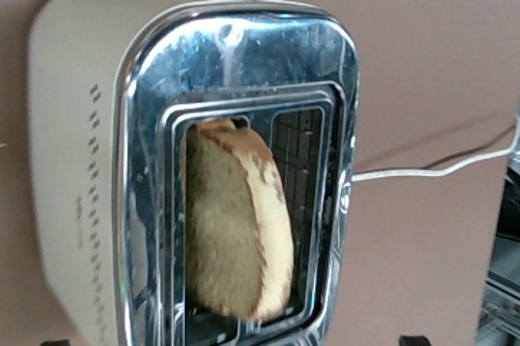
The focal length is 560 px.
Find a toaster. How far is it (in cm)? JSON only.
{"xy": [78, 175], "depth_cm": 30.2}
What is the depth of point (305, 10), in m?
0.30
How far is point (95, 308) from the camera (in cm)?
31.3
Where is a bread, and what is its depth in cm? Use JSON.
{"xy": [234, 223], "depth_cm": 27.5}
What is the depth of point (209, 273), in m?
0.30
